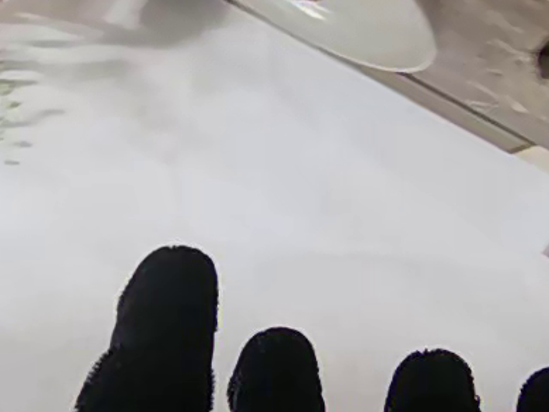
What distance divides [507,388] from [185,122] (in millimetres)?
371

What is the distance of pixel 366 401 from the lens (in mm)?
654

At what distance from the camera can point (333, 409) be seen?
65.8 cm

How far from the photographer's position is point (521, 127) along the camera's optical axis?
0.551 metres

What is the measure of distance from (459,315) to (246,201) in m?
0.213

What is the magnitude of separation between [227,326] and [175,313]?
577 millimetres

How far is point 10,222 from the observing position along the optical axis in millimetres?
764

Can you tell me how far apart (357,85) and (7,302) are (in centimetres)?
39.8

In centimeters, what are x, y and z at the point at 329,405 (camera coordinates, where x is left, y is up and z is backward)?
(-4.6, -16.8, -65.8)

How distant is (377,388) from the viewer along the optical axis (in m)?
0.652

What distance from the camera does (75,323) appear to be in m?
0.731

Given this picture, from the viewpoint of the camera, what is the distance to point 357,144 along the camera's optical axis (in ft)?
2.288

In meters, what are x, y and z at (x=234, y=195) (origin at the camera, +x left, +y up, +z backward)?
(0.038, 0.010, -0.719)

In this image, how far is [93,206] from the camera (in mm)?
749

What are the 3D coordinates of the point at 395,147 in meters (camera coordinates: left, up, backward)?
(-0.106, 0.052, -0.689)

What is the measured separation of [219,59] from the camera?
74.1 centimetres

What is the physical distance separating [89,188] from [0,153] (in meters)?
0.110
